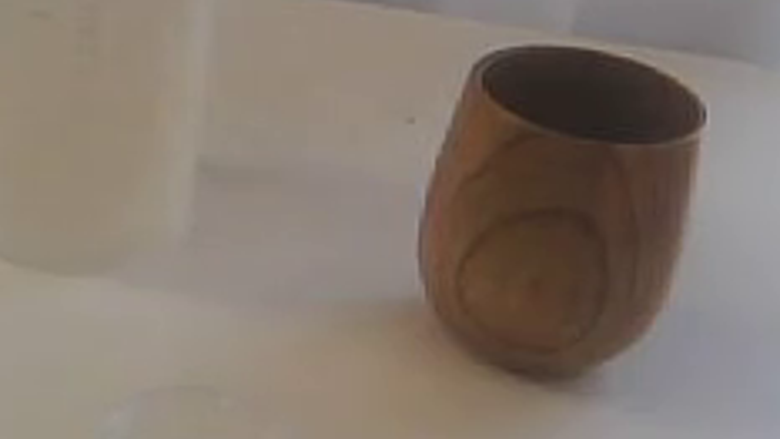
<question>To move the wooden cup toward the middle of the image, do I slide it left or right?</question>
<answer>left</answer>
<question>From the camera's own point of view, is the wooden cup toward its left or right?</question>
<answer>right</answer>
